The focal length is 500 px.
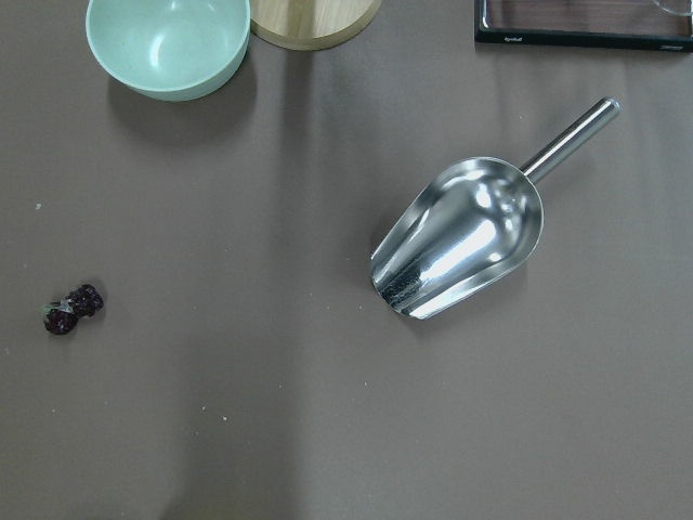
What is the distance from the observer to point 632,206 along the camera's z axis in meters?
0.441

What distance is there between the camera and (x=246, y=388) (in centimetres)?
41.3

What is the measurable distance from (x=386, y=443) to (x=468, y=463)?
0.068 meters

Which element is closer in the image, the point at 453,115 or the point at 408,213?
the point at 408,213

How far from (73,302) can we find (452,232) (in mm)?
314

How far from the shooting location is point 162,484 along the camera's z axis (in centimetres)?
40.0

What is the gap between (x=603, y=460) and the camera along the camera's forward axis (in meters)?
0.404

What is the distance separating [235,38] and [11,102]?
21.5 centimetres

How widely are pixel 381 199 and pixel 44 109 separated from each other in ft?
1.039

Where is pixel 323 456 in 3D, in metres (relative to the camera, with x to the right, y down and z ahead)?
(-0.020, 0.160, 0.404)

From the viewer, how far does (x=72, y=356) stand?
1.366 feet

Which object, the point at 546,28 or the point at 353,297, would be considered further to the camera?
the point at 546,28

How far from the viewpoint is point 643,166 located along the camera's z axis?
448 millimetres

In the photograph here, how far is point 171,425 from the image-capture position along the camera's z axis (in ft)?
1.337

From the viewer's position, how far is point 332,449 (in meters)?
0.405

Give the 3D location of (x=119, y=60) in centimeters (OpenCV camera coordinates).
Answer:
(-19.5, -17.0, 42.7)

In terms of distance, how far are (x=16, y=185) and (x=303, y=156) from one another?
0.255 m

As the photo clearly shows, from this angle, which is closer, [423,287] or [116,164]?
[423,287]

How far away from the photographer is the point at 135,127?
1.481 feet

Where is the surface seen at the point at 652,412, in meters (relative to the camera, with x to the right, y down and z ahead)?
(0.251, 0.127, 0.411)

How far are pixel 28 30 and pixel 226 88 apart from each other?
0.198 metres
